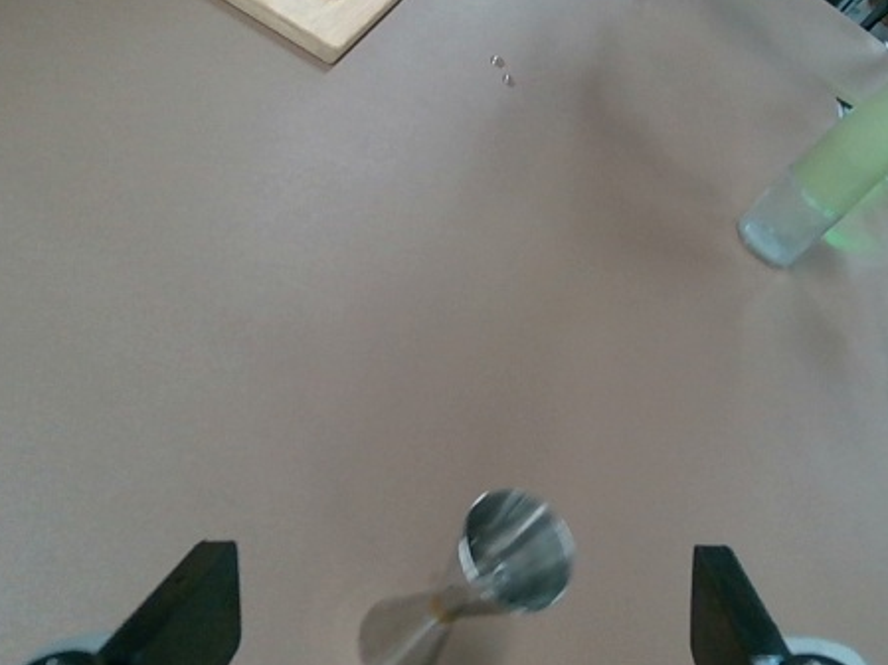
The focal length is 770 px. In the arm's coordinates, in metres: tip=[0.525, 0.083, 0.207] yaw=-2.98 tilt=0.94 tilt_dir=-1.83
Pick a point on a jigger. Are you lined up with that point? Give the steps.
Jigger: pixel (469, 578)
Spot straight below the gripper: below the picture
Gap right in the picture ≈ 0.051 m
Gap up in the picture ≈ 0.040 m
Picture right, in the arm's axes = (cos(yaw), sin(yaw)) = (cos(-2.98), sin(-2.98)) = (-0.987, -0.161)
Picture up, in the arm's axes = (-sin(yaw), cos(yaw)) = (0.161, -0.987)
Move = gap right * picture right + gap up * picture up = 0.051 * (-0.987, -0.161) + 0.040 * (0.161, -0.987) = (-0.044, -0.048) m
Goal = tip + move = (0.525, 0.083) + (-0.044, -0.048) = (0.481, 0.035) m
Distance to move = sqrt((-0.044)^2 + (-0.048)^2) = 0.065 m
Lined up (within 0.02 m)? 0.065 >= 0.02, so no
